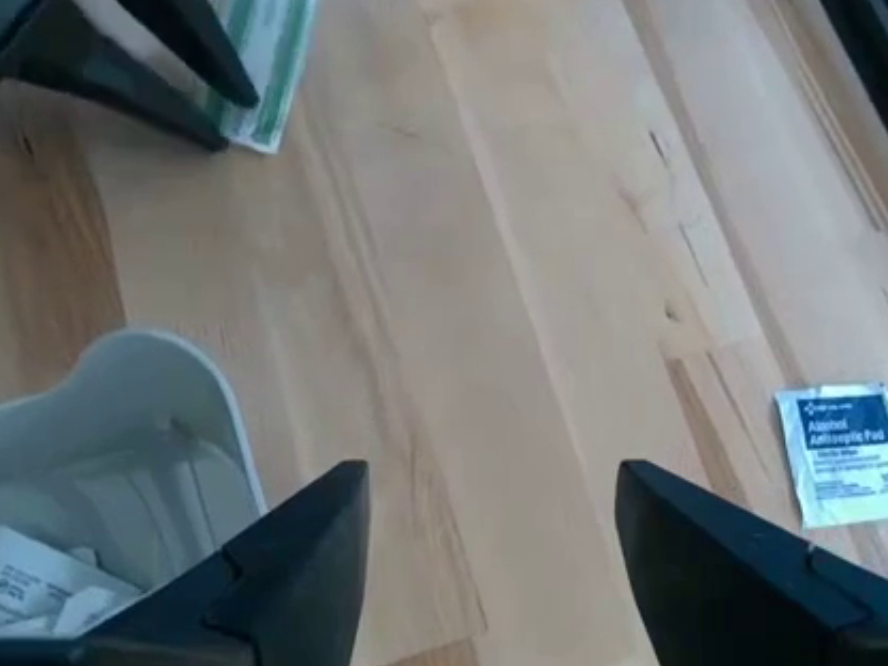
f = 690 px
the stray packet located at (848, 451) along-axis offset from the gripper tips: 13 centimetres
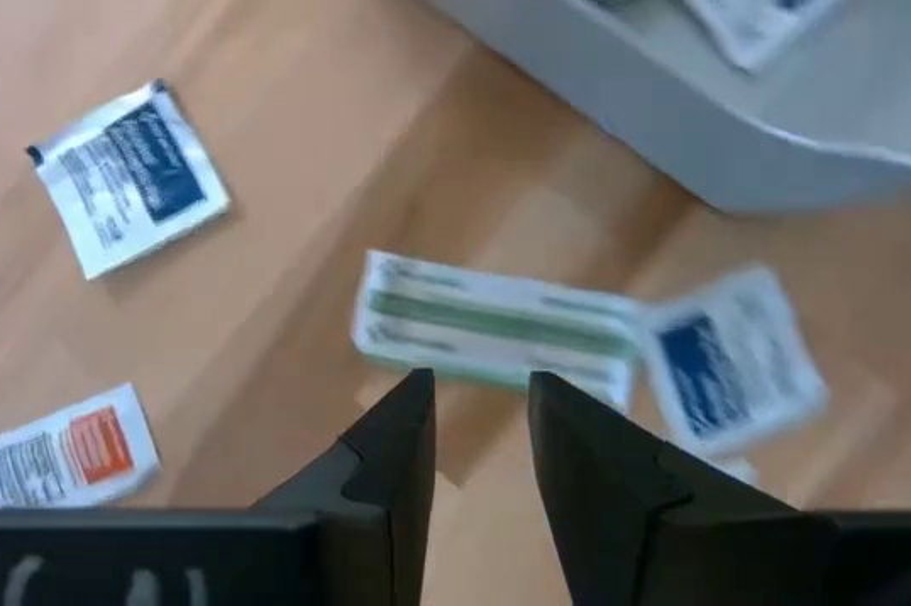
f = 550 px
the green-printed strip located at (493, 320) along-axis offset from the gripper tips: 7 centimetres
